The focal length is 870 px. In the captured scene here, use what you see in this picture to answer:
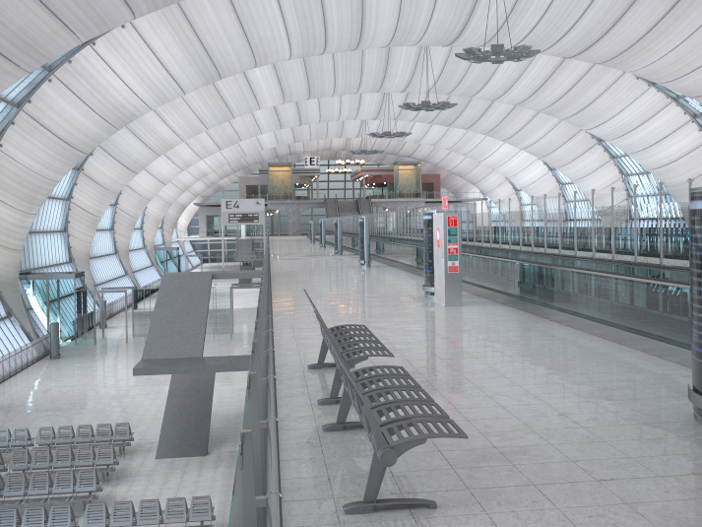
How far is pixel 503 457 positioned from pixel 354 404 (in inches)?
43.3

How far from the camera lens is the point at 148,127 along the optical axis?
6140 cm

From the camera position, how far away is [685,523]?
469cm

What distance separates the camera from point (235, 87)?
6125 centimetres

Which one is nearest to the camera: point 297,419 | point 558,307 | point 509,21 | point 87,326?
point 297,419

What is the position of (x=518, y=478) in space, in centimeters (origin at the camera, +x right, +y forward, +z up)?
(107, 561, -137)

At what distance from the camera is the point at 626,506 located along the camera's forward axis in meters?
4.99

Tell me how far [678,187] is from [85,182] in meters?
54.5

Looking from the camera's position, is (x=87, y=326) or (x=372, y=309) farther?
(x=87, y=326)

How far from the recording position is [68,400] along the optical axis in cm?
3461

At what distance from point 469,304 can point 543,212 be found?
12.0ft

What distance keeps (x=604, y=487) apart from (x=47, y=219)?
5632 centimetres

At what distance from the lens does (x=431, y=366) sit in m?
9.96

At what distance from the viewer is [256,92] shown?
62693mm

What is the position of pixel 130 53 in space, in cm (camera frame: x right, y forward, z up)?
(-1053, 4195, 1004)

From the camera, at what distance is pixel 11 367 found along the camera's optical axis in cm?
4117

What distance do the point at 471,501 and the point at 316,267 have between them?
28.0 m

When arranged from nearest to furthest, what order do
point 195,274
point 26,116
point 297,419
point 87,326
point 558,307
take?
1. point 297,419
2. point 558,307
3. point 195,274
4. point 26,116
5. point 87,326

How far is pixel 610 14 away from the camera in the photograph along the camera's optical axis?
44640 millimetres

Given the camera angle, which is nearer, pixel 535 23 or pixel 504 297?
pixel 504 297

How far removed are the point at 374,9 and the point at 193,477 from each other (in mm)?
27954

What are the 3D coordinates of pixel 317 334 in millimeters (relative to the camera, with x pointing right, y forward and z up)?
(-494, 13144, -1054)

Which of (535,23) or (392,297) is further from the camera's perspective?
(535,23)
